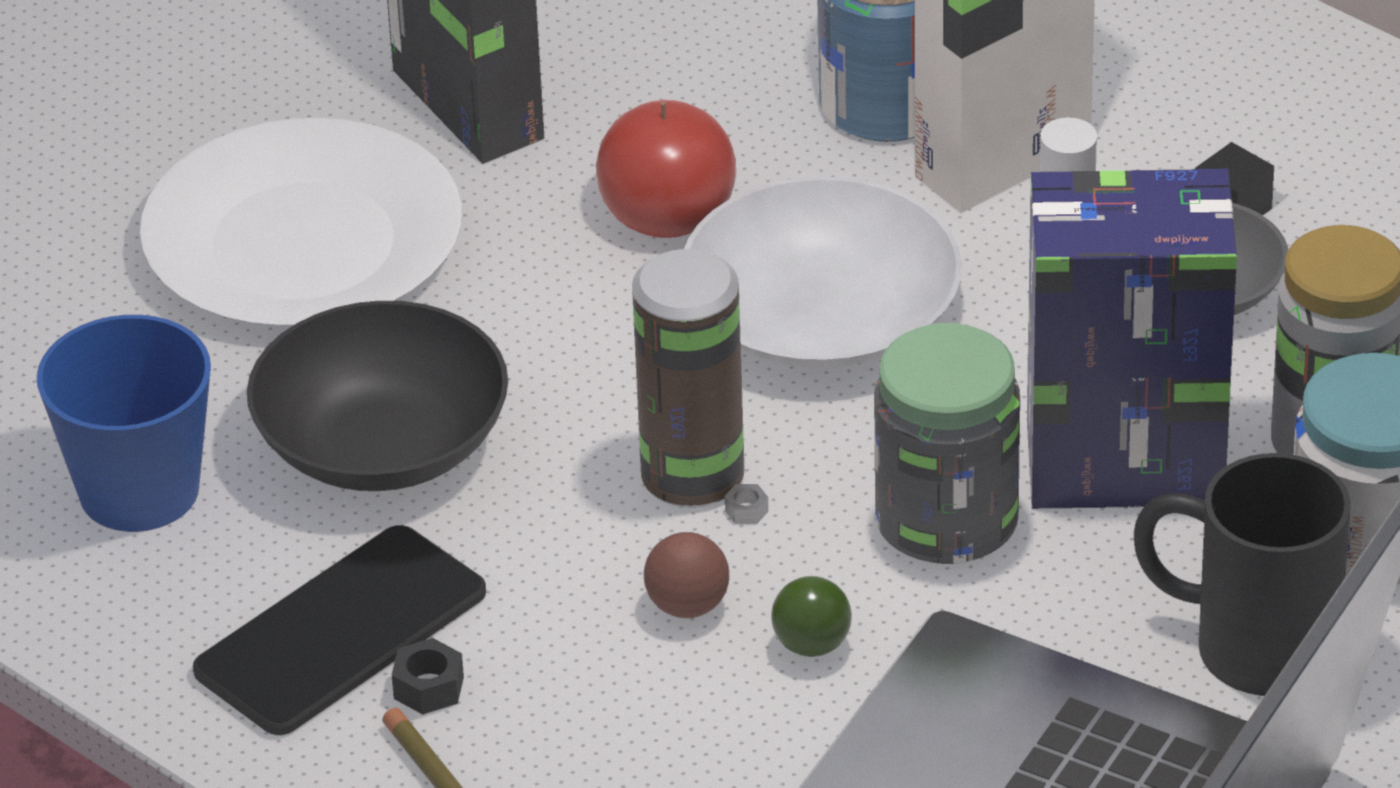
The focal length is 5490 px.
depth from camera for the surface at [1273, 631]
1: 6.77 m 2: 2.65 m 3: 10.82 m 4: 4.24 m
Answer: 2
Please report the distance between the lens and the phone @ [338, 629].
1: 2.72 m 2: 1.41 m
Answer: 1
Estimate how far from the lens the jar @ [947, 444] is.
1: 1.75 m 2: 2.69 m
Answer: 2
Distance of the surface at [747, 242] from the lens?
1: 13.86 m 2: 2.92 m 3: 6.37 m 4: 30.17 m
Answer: 2
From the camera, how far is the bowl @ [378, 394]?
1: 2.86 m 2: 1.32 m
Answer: 1
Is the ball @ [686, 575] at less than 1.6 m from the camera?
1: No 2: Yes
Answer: 1
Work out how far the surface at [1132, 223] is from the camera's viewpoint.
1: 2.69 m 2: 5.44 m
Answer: 1
